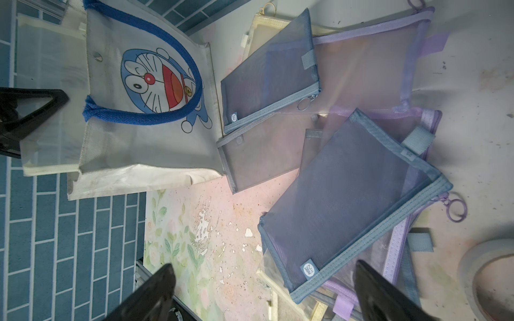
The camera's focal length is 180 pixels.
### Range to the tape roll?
183 mm

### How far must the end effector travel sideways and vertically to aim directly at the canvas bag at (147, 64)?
191 mm left, 95 mm up

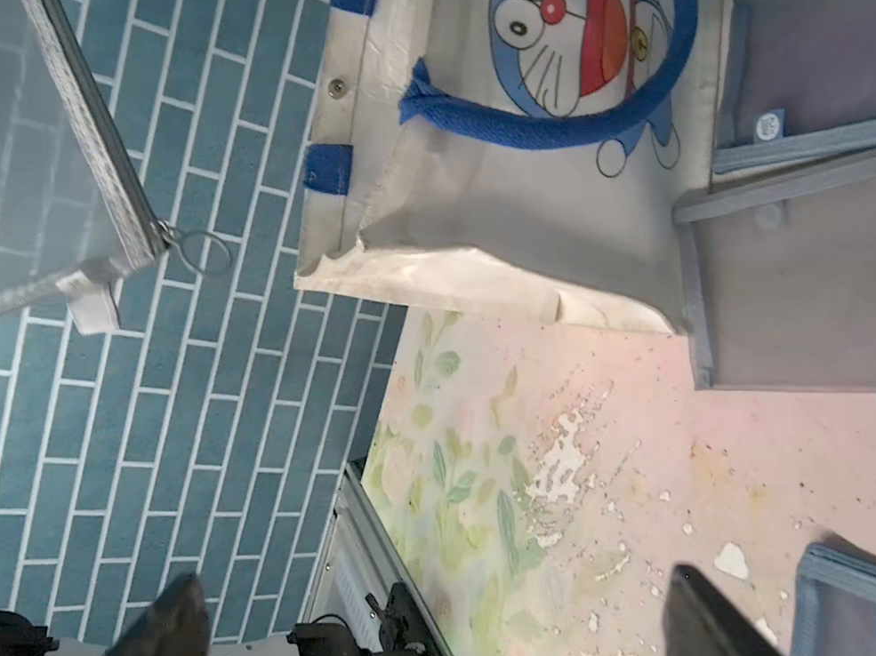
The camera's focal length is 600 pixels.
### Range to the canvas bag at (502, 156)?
342 mm

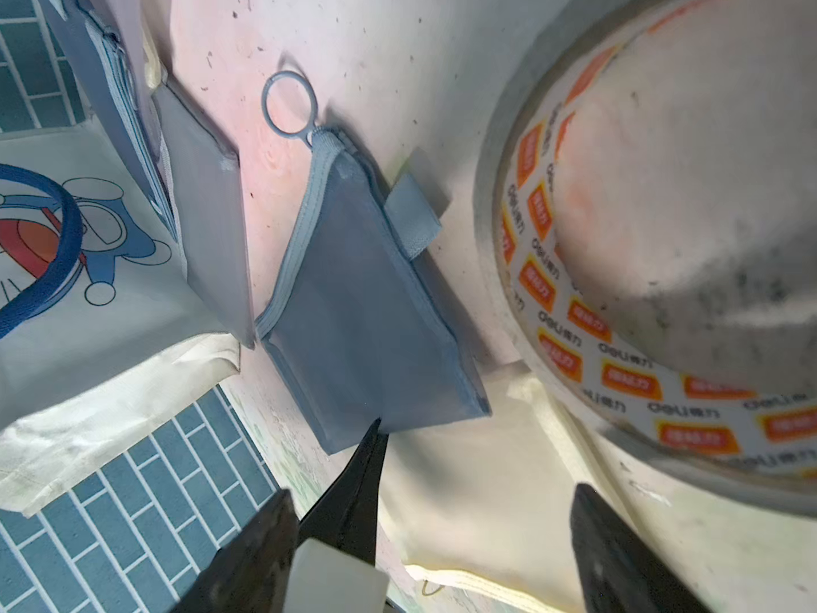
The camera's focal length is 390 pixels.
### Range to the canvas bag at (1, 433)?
304 mm

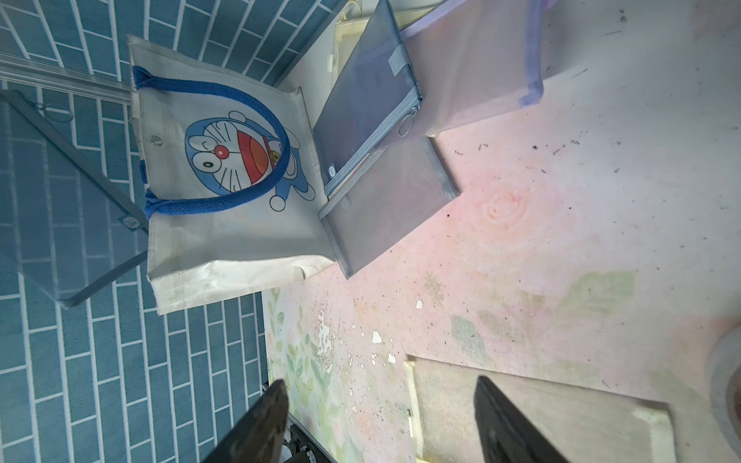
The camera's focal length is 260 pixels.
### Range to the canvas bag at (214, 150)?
345 mm

